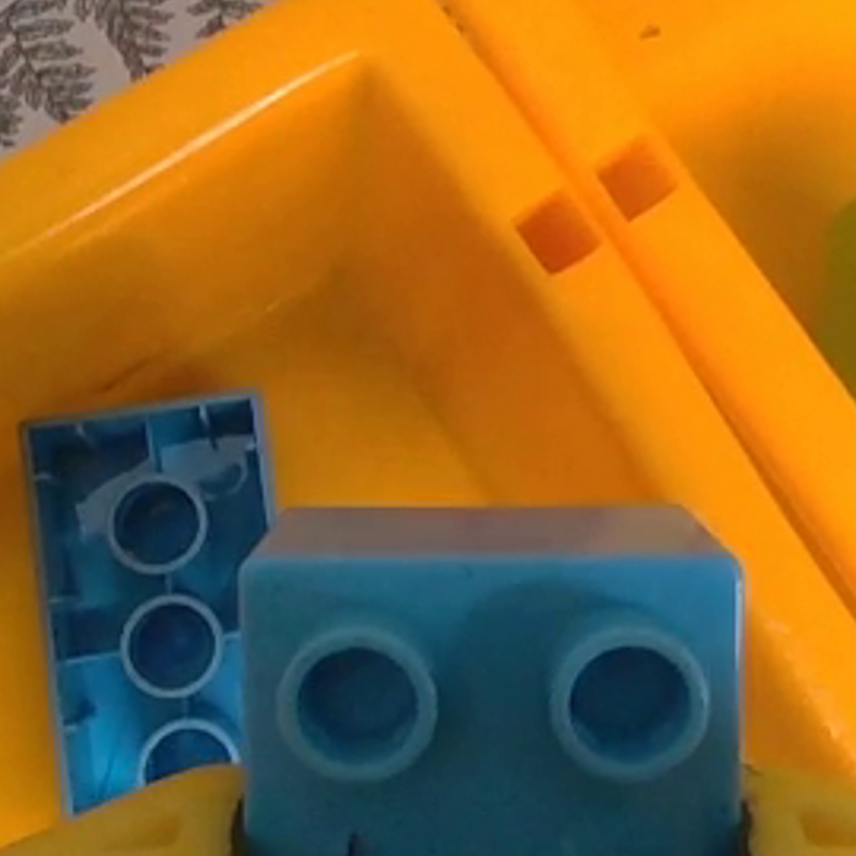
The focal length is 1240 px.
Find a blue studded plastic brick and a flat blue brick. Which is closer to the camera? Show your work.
Blue studded plastic brick: pixel (486, 683), depth ≈ 7.3 cm
Flat blue brick: pixel (141, 572), depth ≈ 15.5 cm
Compare the depths: 7.3 < 15.5
Closer to the camera: blue studded plastic brick
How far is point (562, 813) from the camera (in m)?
0.074
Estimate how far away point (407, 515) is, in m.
0.084
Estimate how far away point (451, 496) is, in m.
0.189
